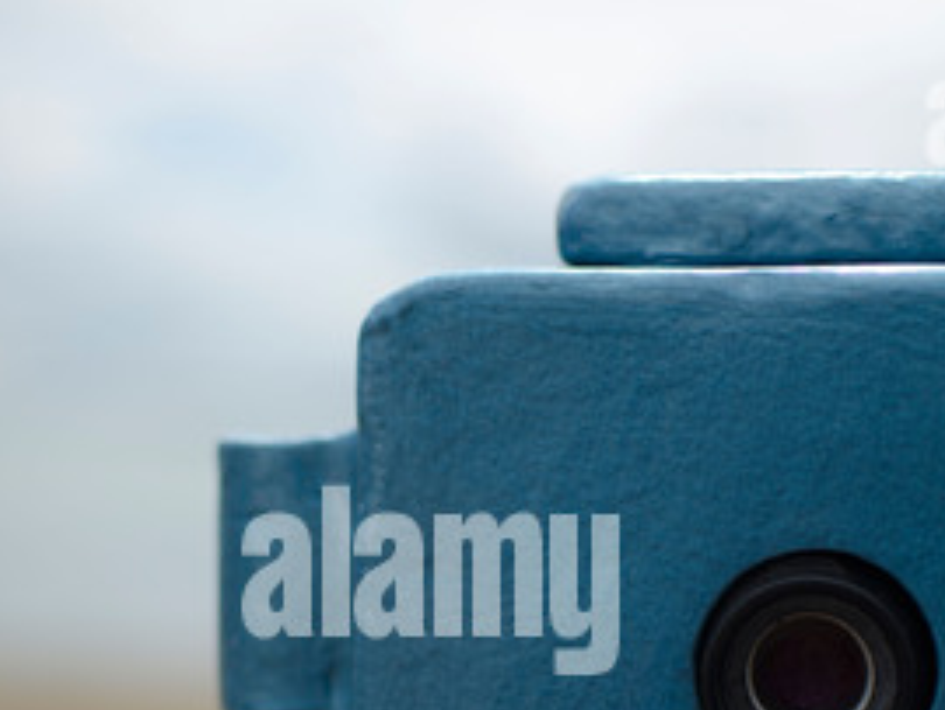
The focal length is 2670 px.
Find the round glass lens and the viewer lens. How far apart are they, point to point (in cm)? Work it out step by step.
Round glass lens: pixel (810, 676), depth: about 50.5 cm
Viewer lens: pixel (817, 669), depth: about 50.5 cm
Gap across the image: about 0.2 cm
Depth gap = 50.5 - 50.5 = 0.0 cm
Distance = sqrt(gap across the image^2 + depth gap^2) = sqrt(0.2^2 + 0.0^2) = 0.2 cm
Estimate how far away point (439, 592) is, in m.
0.511
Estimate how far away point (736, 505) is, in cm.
50.4
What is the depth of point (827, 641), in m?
0.505
